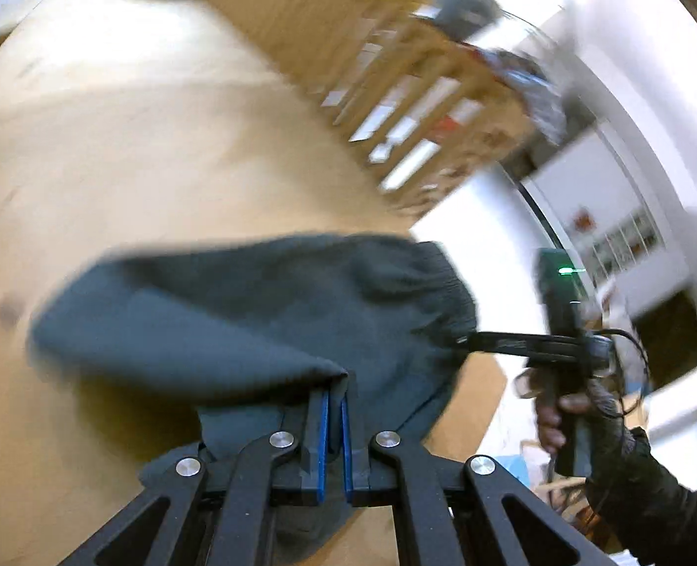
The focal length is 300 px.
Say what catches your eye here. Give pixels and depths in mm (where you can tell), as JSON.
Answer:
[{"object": "wooden table", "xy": [93, 186], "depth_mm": 220}, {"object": "wooden slatted chair", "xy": [404, 93]}, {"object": "dark grey-green garment", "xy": [252, 310]}]

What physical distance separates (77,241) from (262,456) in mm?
267

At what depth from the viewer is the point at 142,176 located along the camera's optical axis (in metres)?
0.264

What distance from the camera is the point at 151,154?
0.925ft

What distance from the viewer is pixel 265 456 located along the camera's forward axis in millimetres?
66

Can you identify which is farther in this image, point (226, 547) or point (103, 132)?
point (103, 132)

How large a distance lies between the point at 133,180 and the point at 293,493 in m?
0.335

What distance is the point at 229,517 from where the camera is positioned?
4.5 centimetres

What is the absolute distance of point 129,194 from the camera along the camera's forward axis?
0.804 ft

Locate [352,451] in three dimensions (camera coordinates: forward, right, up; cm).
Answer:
(7.2, 0.1, -4.5)

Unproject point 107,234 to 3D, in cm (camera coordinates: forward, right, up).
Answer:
(21.2, -22.1, 4.8)

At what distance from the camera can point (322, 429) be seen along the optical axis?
0.266 feet

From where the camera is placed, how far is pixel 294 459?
70mm

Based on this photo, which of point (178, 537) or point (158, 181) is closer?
point (178, 537)

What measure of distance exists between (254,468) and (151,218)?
0.279 meters

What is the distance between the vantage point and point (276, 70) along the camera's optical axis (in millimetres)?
558

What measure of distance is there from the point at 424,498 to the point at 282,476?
3.5 centimetres

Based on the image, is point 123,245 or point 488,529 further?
point 123,245
